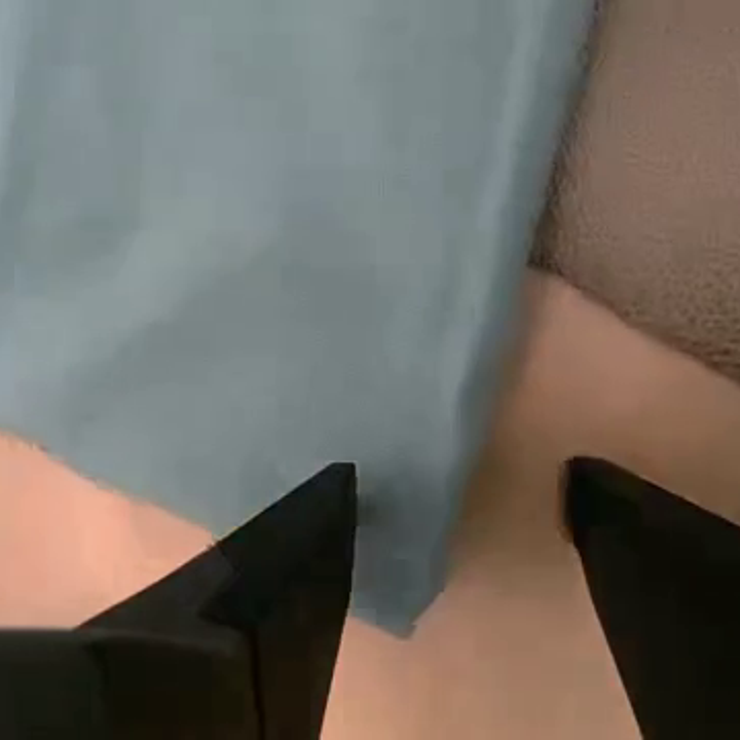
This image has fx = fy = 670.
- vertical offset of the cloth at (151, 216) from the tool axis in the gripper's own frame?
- up by 4.0 centimetres
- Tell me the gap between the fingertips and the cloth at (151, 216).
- 8.7 centimetres
